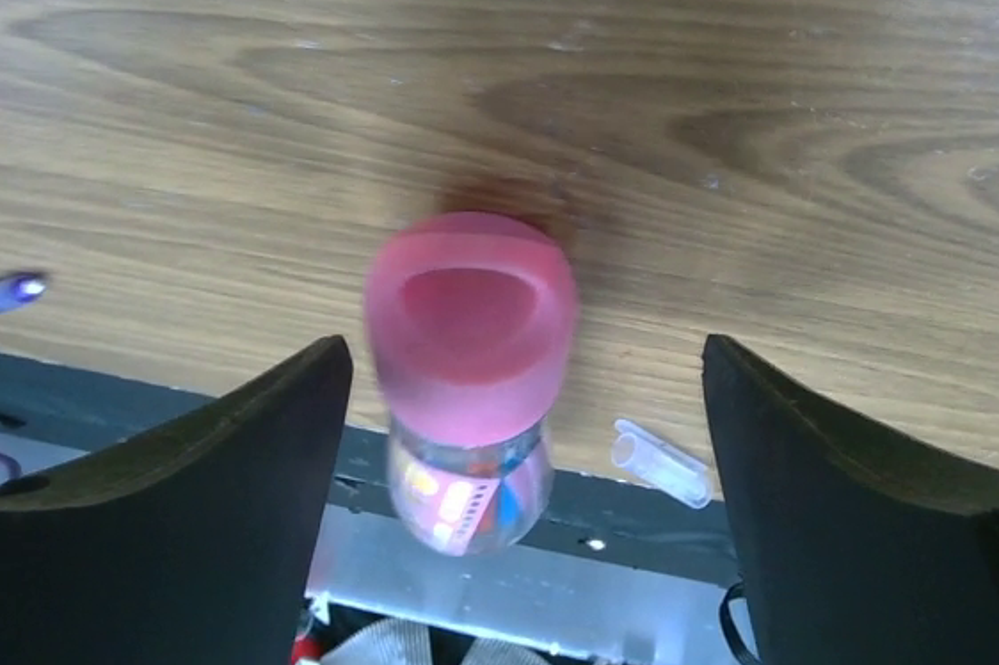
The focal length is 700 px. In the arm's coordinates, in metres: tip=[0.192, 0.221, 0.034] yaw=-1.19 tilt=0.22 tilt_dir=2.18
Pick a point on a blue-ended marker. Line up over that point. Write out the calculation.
Blue-ended marker: at (11, 292)
Spot straight below the gripper: (523, 353)
Error right in the picture ≈ -0.174 m
Error up in the picture ≈ -0.050 m (measured in the arm's xy plane; from this camera angle, the point appears above the landing spot)
Picture right, in the arm's axes = (cos(yaw), sin(yaw)) = (cos(-1.19), sin(-1.19)) = (0.372, -0.928)
Picture up, in the arm's axes = (-sin(yaw), cos(yaw)) = (0.928, 0.372)
Move = error right · picture right + error up · picture up = -0.174 · (0.372, -0.928) + (-0.050) · (0.928, 0.372) = (-0.111, 0.143) m
New position = tip + move = (0.192, 0.221) + (-0.111, 0.143) = (0.081, 0.364) m
Distance to move = √((-0.111)² + 0.143²) = 0.181 m
Lined up before the move (within 0.02 m)? 0.181 ≥ 0.02, so no
